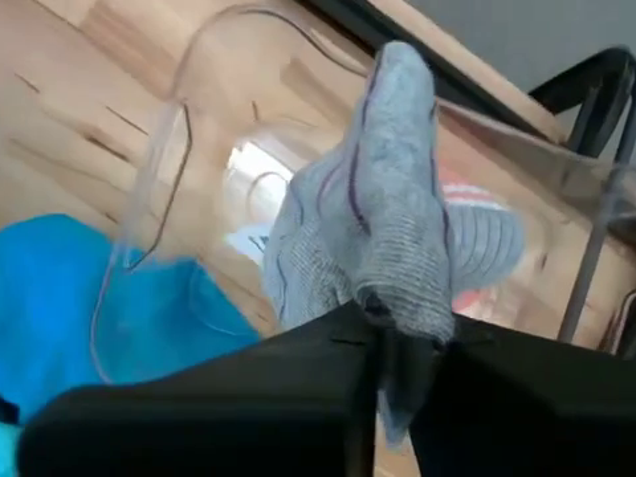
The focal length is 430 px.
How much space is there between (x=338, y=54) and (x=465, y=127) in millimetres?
98

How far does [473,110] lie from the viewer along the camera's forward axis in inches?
11.05

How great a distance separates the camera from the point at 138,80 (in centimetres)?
27.8

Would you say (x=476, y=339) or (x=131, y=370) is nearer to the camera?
(x=476, y=339)

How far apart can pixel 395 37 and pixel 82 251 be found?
22.6 centimetres

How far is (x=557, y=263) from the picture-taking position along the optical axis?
290 millimetres

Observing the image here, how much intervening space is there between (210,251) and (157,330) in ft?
0.20

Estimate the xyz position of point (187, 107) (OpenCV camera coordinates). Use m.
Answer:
(-0.083, -0.083, 0.280)

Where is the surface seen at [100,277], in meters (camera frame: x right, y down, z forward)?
(-0.113, 0.020, 0.230)

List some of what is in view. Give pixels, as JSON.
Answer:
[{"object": "grey sock", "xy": [383, 227]}]

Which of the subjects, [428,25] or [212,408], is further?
[428,25]

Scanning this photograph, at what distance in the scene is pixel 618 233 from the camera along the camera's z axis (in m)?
0.28

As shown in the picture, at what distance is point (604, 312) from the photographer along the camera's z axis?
0.949ft

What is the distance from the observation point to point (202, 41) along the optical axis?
0.28 metres

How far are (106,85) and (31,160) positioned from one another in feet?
0.21

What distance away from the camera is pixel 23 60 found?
0.899ft

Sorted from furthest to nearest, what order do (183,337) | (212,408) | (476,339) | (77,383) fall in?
(183,337) > (77,383) > (476,339) > (212,408)

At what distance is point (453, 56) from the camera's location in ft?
0.91
